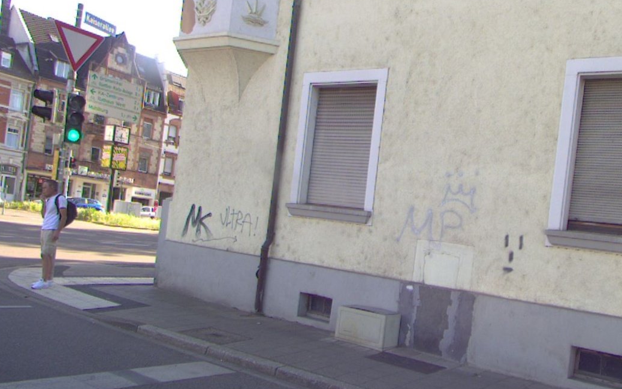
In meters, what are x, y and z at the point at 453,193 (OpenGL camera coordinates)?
(1.81, 0.01, -7.33)

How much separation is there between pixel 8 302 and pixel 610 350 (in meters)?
7.93

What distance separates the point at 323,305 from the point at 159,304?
103 inches

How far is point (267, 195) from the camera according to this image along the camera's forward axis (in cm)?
946

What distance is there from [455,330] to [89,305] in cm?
546

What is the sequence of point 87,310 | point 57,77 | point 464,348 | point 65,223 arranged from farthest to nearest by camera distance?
point 57,77 → point 65,223 → point 87,310 → point 464,348

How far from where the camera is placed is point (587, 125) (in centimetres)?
648

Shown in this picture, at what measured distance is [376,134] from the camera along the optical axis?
822 centimetres

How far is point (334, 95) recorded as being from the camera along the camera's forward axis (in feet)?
29.5

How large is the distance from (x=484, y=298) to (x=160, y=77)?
232 feet

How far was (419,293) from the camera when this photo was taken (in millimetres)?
7419

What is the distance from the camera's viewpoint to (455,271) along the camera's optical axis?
7196 millimetres

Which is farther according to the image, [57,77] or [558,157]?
[57,77]

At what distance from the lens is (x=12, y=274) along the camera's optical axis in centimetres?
1169

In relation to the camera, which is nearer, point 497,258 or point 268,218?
point 497,258

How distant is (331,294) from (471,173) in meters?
2.60

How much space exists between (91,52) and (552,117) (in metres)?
8.14

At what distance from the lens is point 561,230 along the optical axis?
6398 mm

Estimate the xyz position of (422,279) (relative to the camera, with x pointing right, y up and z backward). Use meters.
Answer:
(1.44, -1.05, -7.50)

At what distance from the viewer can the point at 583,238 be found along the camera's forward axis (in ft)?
20.0

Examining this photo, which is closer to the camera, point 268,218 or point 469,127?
point 469,127

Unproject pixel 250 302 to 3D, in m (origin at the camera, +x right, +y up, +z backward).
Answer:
(-0.91, -1.61, -9.31)

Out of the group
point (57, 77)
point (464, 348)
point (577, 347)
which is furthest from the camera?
point (57, 77)
